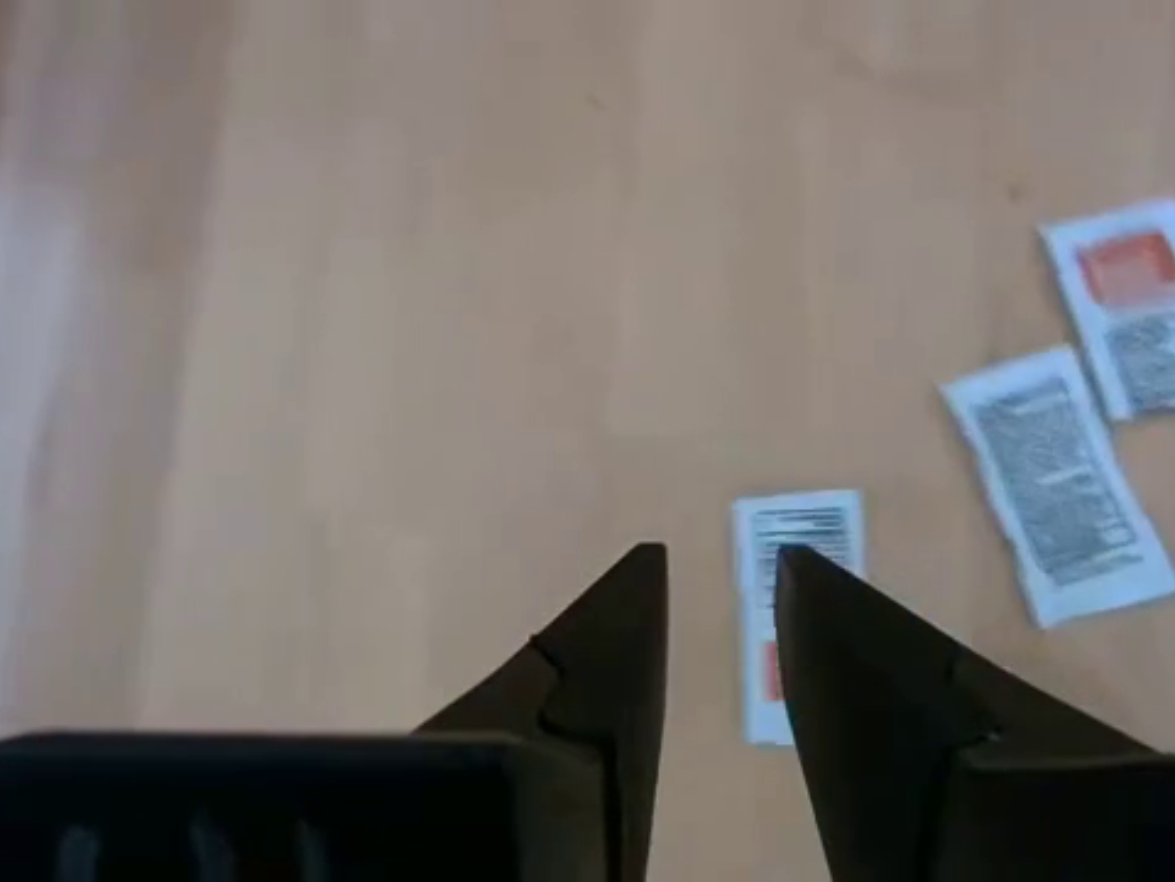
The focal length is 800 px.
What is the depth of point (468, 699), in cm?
6.5
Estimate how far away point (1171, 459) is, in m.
0.19
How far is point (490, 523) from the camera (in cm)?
22.2
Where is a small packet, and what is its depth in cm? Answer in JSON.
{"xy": [1095, 567], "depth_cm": 18.9}
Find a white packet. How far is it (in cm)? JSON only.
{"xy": [801, 518], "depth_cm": 20.5}
